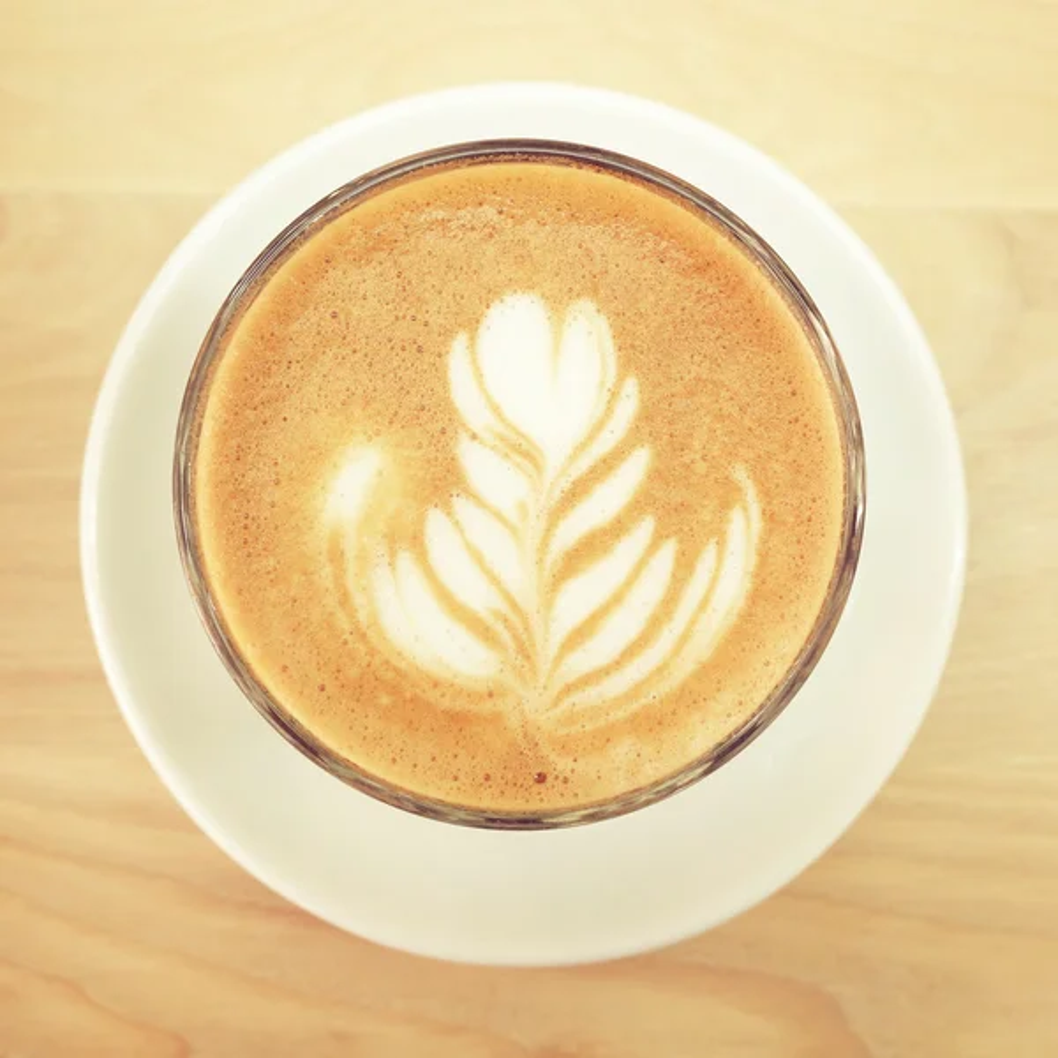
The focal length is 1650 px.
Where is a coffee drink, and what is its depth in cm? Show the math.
Location: (521, 482)
Edges: (283, 254), (753, 709)
Apparent span = √((753 - 283)² + (709 - 254)²) = 654 px
Real span ≈ 9.1 cm
Depth = focal length × real span / apparent span = 1650 × 9.1 / 654 = 23.0 cm
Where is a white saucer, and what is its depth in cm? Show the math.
Location: (589, 861)
Edges: (96, 621), (963, 565)
Apparent span = √((963 - 96)² + (621 - 565)²) = 869 px
Real span ≈ 12.9 cm
Depth = focal length × real span / apparent span = 1650 × 12.9 / 869 = 24.5 cm
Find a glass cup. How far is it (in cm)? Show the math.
Location: (766, 267)
Edges: (184, 399), (856, 563)
Apparent span = √((856 - 184)² + (563 - 399)²) = 692 px
Real span ≈ 9.6 cm
Depth = focal length × real span / apparent span = 1650 × 9.6 / 692 = 22.9 cm
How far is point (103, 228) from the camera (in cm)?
25.8
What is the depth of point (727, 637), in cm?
23.1
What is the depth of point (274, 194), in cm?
24.4
